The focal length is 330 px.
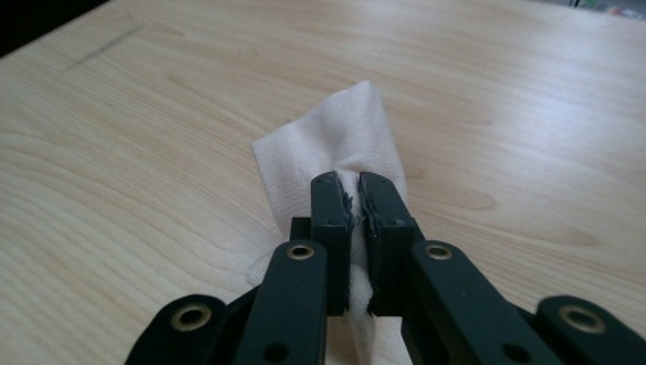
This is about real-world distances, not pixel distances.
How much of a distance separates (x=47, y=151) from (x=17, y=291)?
4.02 inches

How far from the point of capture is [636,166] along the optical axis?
19.3 centimetres

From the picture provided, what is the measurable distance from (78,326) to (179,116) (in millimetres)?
144

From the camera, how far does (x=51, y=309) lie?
0.524 feet

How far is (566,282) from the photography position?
0.15 metres

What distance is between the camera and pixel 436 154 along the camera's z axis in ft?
0.67

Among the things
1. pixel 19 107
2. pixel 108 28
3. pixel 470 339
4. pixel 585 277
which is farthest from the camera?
pixel 108 28

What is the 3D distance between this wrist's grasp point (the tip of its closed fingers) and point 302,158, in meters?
0.02

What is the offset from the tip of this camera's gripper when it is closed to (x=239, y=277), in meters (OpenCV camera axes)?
(-0.050, 0.041, 0.052)

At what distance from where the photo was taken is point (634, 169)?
191 millimetres

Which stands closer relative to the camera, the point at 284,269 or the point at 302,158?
the point at 284,269

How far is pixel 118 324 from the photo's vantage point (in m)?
0.15

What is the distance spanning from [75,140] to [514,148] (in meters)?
0.29

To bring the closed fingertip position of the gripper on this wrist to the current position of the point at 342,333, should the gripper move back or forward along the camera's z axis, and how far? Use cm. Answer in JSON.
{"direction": "forward", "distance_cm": 2.5}

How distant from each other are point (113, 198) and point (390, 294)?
18.6 centimetres

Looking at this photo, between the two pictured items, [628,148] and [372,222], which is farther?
[628,148]

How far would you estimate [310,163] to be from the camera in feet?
0.40

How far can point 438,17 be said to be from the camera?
0.30m

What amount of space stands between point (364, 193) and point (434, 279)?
0.04 metres

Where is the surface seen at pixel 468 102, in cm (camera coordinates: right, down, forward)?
(10.3, -5.6, 23.2)

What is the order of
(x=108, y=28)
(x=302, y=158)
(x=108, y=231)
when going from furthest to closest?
(x=108, y=28) > (x=108, y=231) > (x=302, y=158)

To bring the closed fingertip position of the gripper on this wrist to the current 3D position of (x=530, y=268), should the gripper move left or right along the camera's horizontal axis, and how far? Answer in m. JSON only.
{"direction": "right", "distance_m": 0.092}

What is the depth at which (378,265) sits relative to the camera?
78 millimetres

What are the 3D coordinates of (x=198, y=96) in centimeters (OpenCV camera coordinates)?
(-9.4, -6.5, 25.2)

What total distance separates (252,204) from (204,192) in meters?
0.03

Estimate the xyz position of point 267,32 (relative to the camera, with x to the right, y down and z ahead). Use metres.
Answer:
(-0.050, -0.137, 0.302)

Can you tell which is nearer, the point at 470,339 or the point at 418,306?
the point at 470,339
